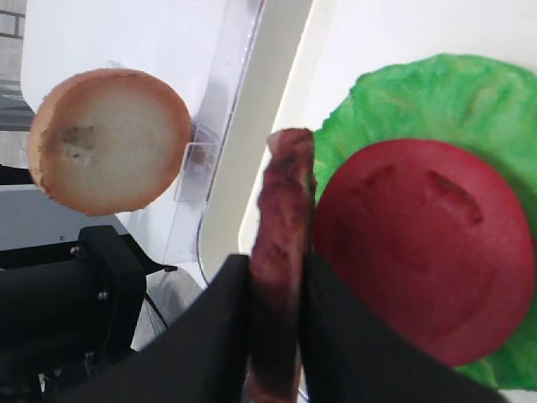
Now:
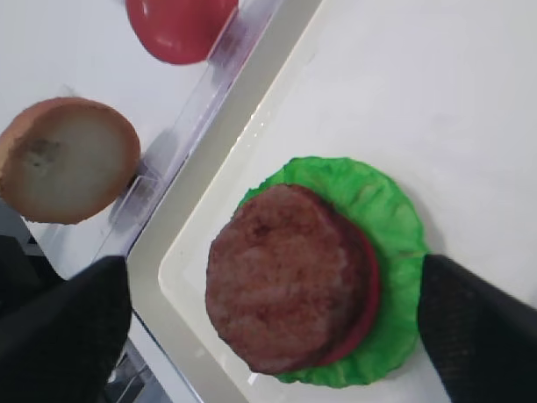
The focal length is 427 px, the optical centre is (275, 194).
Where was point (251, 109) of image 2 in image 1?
[300, 28]
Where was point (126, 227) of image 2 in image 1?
[197, 201]
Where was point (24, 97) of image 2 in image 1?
hidden
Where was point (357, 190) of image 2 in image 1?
[468, 100]
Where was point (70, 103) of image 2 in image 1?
[88, 78]
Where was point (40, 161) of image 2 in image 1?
[79, 150]
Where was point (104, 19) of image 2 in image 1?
out of view
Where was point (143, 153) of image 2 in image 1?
[194, 114]
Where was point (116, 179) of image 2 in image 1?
[171, 151]
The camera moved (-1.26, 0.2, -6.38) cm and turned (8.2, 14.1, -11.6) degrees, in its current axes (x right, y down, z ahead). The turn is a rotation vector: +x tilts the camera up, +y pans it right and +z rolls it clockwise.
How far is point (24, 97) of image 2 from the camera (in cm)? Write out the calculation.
Match in image 1: hidden, so can't triangulate
Estimated depth ≈ 45.6 cm
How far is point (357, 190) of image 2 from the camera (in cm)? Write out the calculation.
Match in image 1: (468, 100)
Lens distortion: small
Corrected for the turn = (468, 100) rotated by (-8.2, -14.1, 11.6) degrees = (358, 194)
Parallax in y = 194 − 190 = 4 px, too small to triangulate
Estimated depth ≈ 22.1 cm
